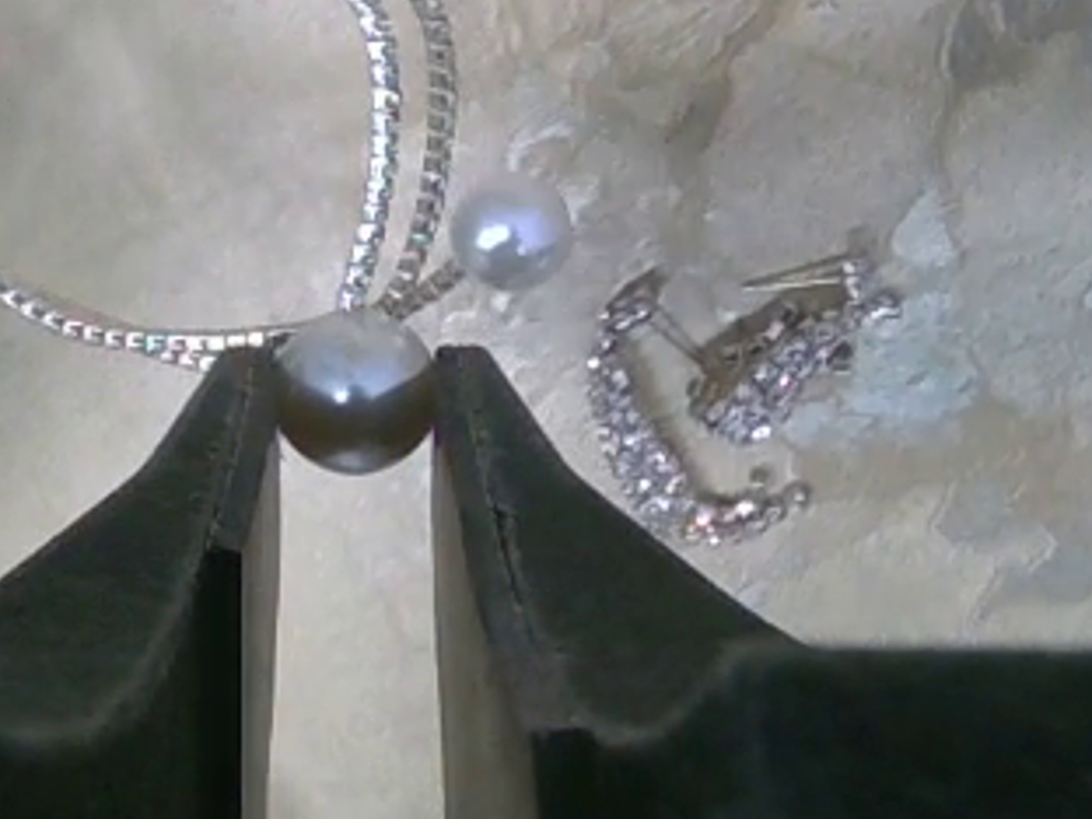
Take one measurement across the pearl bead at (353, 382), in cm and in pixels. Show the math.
Actual size: about 1.4 cm
Edge pixels: (350, 313), (359, 471)
Size in the image = sqrt((359 - 350)^2 + (471 - 313)^2) = 158 px
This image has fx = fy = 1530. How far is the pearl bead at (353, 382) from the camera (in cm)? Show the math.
Depth = focal length * actual size / size in the image = 1530 * 1.4 / 158 = 13.6 cm
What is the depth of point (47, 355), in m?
0.20
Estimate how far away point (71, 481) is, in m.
0.21
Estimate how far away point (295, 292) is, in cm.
18.6
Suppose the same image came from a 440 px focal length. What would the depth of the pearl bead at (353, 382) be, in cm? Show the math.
Depth = focal length * actual size / size in the image = 440 * 1.4 / 158 = 3.9 cm
